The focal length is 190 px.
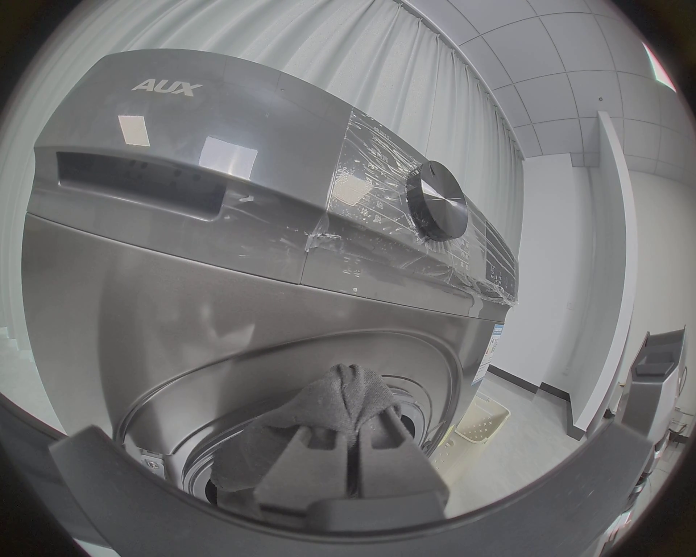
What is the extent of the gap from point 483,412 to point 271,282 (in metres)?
1.036

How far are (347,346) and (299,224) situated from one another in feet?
0.293

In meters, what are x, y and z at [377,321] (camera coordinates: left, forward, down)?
(-0.021, 0.125, 0.030)

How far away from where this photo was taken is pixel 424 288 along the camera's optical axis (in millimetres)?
140

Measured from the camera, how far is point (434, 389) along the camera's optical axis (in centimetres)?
20.9

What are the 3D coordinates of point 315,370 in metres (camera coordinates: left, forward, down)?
(0.023, 0.123, 0.066)

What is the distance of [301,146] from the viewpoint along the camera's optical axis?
0.264 ft

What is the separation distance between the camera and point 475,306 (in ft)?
0.628

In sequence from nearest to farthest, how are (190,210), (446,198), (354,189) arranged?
1. (190,210)
2. (354,189)
3. (446,198)

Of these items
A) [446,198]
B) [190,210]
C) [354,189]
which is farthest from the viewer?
[446,198]

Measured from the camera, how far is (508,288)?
234 millimetres

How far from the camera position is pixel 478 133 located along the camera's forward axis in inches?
42.35

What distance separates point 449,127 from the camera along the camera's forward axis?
0.893 meters

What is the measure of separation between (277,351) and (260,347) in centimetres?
1.6

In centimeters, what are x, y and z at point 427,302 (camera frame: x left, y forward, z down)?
(-6.5, 14.5, 2.1)

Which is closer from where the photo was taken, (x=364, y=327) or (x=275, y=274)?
(x=275, y=274)

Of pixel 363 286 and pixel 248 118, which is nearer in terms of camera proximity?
pixel 248 118

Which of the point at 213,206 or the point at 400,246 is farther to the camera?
the point at 400,246

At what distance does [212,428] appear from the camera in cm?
9.4

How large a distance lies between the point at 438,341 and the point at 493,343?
0.198 meters

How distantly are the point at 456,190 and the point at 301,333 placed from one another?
0.153 metres

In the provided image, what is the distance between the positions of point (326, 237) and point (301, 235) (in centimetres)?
1.3

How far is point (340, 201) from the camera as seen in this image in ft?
0.300
